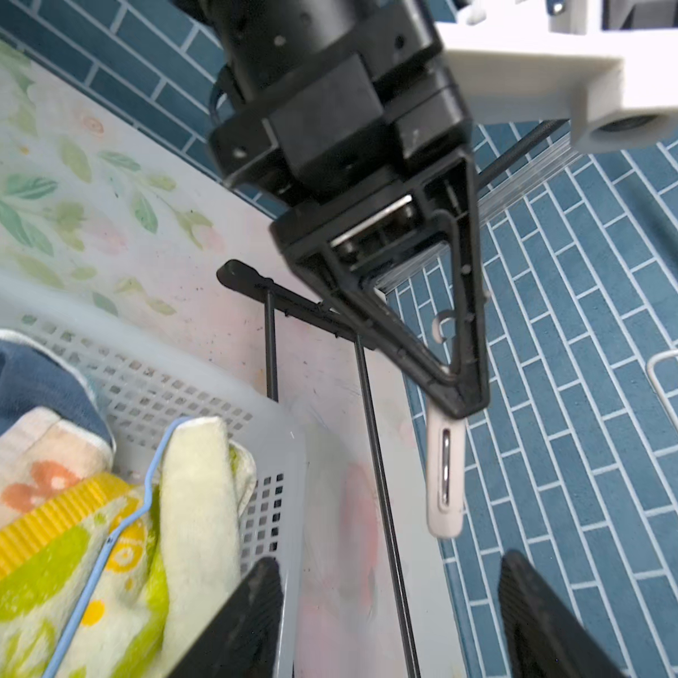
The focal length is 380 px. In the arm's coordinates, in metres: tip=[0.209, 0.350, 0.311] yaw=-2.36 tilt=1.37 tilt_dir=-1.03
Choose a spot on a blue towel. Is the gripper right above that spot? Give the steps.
Blue towel: at (12, 379)
Spot straight below the gripper: (63, 665)
Gap right in the image ≈ -0.092 m
Gap up in the image ≈ 0.120 m
Image right, in the arm's axes = (cos(yaw), sin(yaw)) = (cos(-2.36), sin(-2.36)) = (-0.710, -0.704)
Image up, in the arm's axes = (-sin(yaw), cos(yaw)) = (0.704, -0.710)
Move = gap right × image right + gap up × image up = -0.092 × (-0.710, -0.704) + 0.120 × (0.704, -0.710) = (0.150, -0.020) m
Goal = tip + move = (0.209, 0.350) + (0.150, -0.020) = (0.359, 0.330) m
Length of the move = √(0.150² + (-0.020)²) = 0.151 m
Lined up (within 0.02 m)? 0.151 ≥ 0.02, so no
